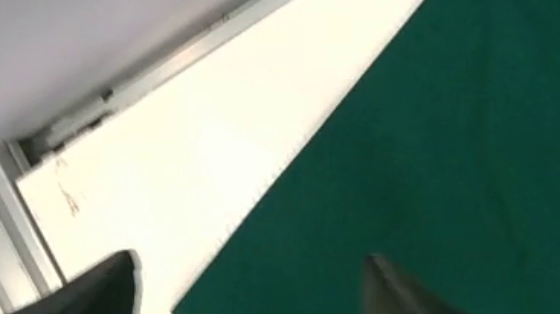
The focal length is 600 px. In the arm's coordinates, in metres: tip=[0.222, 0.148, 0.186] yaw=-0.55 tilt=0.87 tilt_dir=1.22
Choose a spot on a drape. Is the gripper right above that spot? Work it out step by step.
Drape: at (550, 128)
Spot straight below the gripper: (341, 217)
Error right in the image ≈ 0.101 m
Error up in the image ≈ 0.046 m
Image right, in the arm's axes = (cos(yaw), sin(yaw)) = (cos(-0.55), sin(-0.55)) = (0.853, -0.523)
Image up, in the arm's axes = (-sin(yaw), cos(yaw)) = (0.523, 0.853)
Move = error right × image right + error up × image up = 0.101 × (0.853, -0.523) + 0.046 × (0.523, 0.853) = (0.110, -0.014) m
Goal = tip + move = (0.222, 0.148) + (0.110, -0.014) = (0.332, 0.134) m
Distance to move = √(0.110² + (-0.014)²) = 0.111 m
Lined up (within 0.02 m)? 0.111 ≥ 0.02, so no
